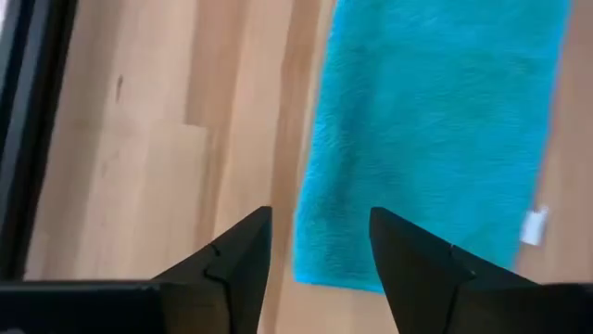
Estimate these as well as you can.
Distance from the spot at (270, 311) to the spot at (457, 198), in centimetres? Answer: Around 14 centimetres
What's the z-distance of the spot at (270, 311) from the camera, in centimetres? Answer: Around 18 centimetres
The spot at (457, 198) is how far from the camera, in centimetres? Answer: Around 19 centimetres
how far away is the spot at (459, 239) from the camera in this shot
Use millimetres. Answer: Around 189 millimetres
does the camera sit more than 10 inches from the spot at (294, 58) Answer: No
